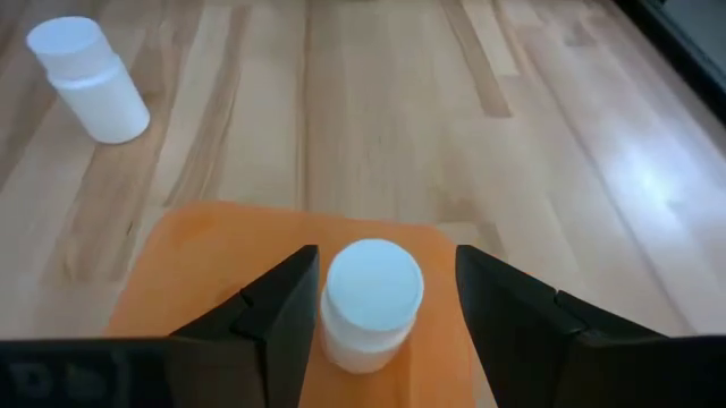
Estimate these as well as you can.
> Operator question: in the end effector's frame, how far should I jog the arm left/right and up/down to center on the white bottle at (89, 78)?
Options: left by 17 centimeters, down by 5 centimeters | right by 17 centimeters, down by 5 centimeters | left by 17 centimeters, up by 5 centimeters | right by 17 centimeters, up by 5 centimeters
left by 17 centimeters, up by 5 centimeters
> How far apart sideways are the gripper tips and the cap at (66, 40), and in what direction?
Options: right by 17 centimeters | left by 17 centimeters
left by 17 centimeters
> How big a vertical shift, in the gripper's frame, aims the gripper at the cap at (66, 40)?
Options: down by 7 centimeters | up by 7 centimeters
up by 7 centimeters
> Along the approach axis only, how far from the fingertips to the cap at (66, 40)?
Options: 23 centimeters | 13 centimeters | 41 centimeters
13 centimeters
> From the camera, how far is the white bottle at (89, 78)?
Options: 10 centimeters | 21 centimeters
21 centimeters
